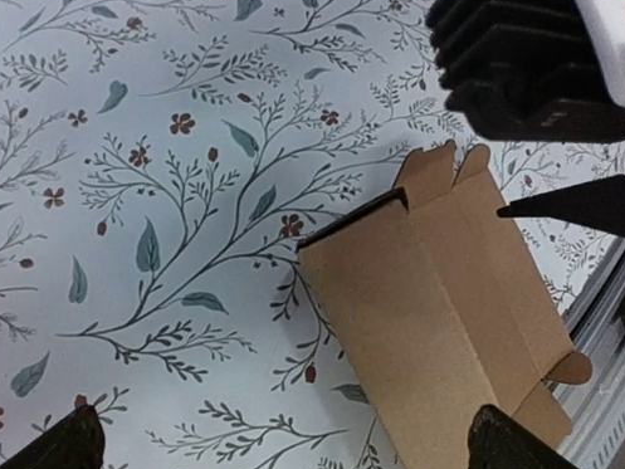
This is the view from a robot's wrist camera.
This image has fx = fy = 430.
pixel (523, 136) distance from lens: 7.7 centimeters
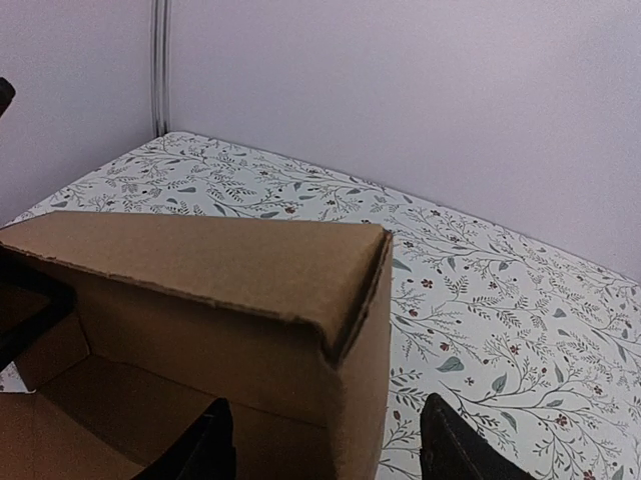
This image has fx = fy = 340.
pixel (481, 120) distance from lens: 50.6 centimeters
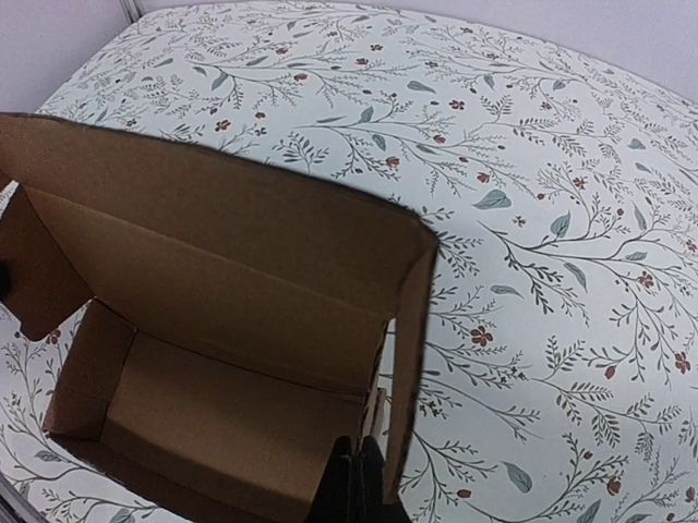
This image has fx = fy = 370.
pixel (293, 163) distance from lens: 30.7 centimeters
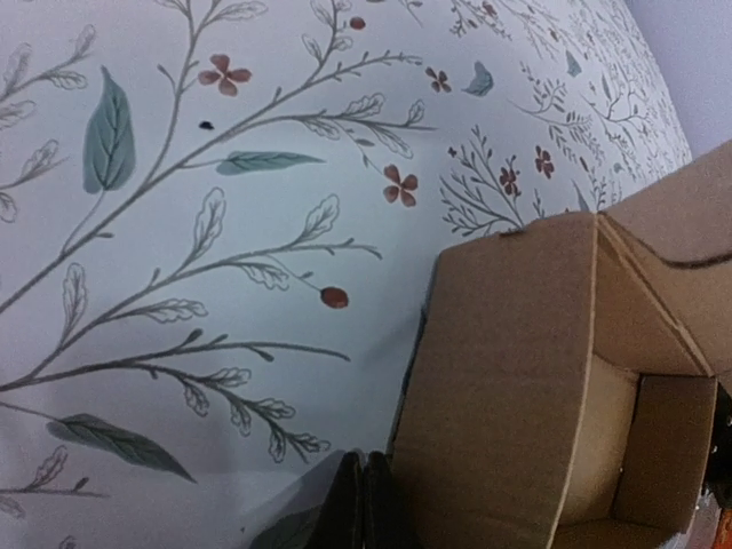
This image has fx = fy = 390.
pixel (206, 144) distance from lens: 9.0 centimeters
